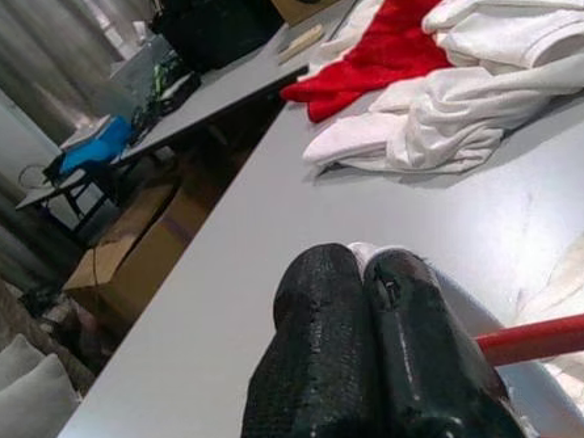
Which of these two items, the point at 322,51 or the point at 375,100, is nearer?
the point at 375,100

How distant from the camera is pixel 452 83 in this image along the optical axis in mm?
533

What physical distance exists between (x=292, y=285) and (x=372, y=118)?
58.1 centimetres

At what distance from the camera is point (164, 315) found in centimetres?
69.7

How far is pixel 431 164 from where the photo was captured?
1.725ft

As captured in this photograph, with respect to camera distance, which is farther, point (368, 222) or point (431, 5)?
point (431, 5)

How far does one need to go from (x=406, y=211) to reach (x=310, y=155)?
19.6 cm

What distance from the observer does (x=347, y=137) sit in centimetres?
64.7

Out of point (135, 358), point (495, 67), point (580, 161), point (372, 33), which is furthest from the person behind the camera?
point (372, 33)

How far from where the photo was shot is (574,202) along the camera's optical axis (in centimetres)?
39.2

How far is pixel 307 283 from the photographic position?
0.269 ft

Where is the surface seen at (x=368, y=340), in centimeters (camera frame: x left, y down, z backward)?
(-1.0, 1.6, -7.0)

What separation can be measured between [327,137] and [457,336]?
62.3 cm

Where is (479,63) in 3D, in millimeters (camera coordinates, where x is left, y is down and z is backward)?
(-196, -162, -550)

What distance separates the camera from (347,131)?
65.8 centimetres

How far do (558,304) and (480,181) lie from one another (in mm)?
169

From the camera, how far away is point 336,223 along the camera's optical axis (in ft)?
1.918

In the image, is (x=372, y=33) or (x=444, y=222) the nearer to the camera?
(x=444, y=222)

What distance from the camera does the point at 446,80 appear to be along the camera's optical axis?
537 mm

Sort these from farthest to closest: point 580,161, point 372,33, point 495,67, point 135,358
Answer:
point 372,33 > point 135,358 > point 495,67 > point 580,161

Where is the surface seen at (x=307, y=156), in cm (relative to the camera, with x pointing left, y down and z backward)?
(-2.1, -7.9, -68.2)

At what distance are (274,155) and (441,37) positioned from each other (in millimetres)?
315

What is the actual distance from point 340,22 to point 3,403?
1.057 metres
